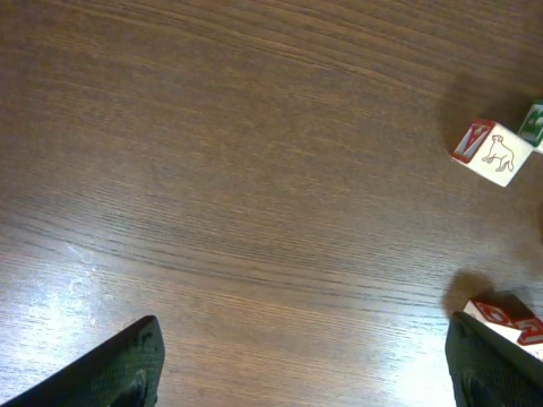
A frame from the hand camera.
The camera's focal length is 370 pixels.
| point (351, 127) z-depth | 24.1 cm. |
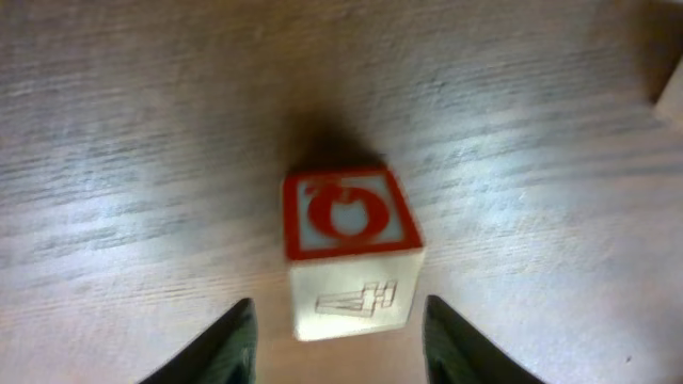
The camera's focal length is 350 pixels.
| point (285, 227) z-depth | 7.5 cm. |
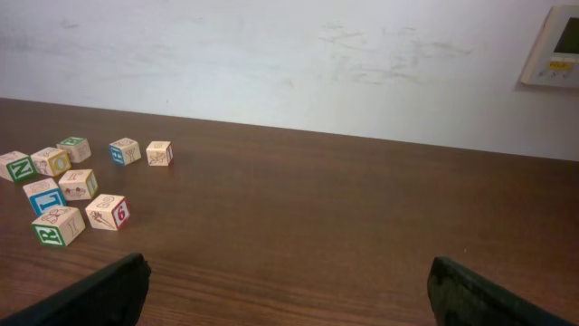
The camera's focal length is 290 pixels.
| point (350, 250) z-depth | 33.3 cm. |
